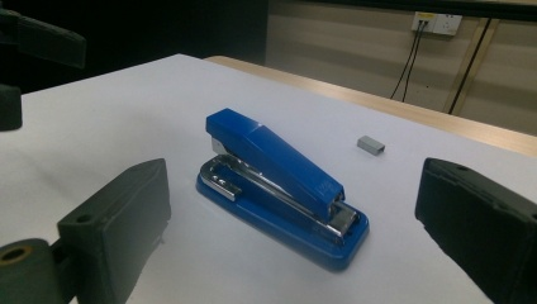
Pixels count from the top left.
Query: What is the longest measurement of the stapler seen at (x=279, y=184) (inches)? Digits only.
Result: 5
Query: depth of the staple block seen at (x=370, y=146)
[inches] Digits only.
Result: 11
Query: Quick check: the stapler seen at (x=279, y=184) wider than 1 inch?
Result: Yes
